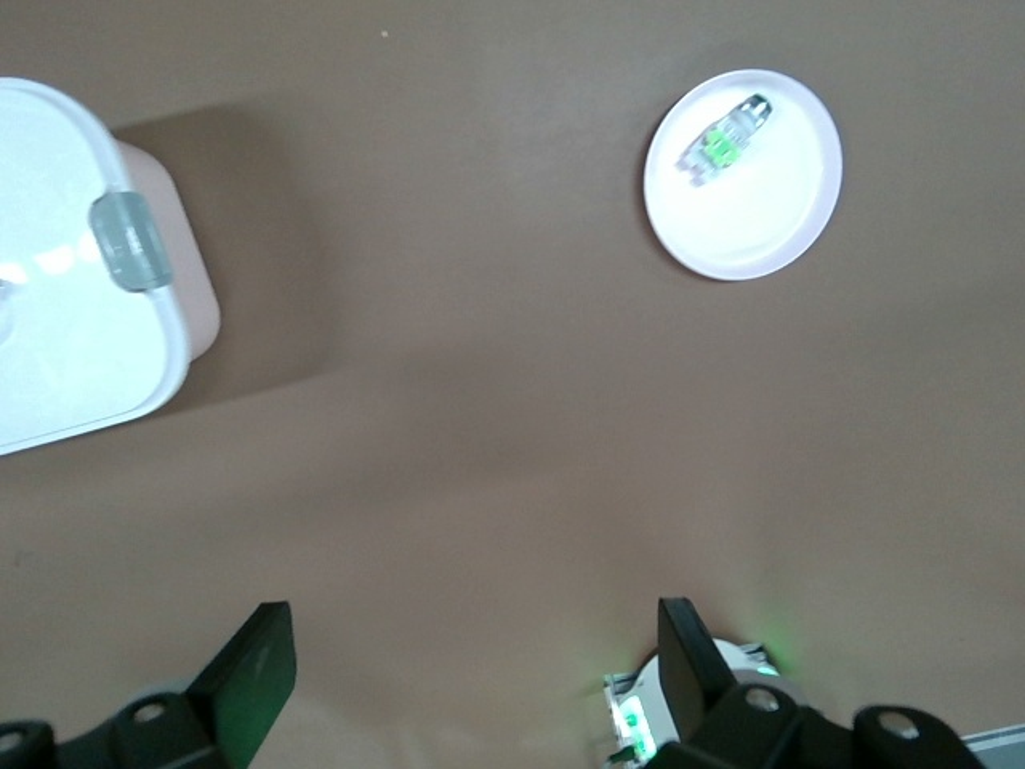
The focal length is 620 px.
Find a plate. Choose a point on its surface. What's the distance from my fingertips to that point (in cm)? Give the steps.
Where the fingertips would meet: pixel (475, 612), depth ≈ 16.4 cm
Plate: pixel (742, 225), depth ≈ 59.2 cm
Forward = object depth - fingertip depth = 59.2 - 16.4 = 42.8 cm
Right of the fingertips ≈ 22.7 cm
Down from the fingertips ≈ -21.5 cm
Distance = √(forward² + right² + down²) = √(42.8² + 22.7² + (-21.5)²) = 53.0 cm
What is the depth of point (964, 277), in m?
0.616
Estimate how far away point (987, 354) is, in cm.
63.7
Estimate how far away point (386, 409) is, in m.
0.624
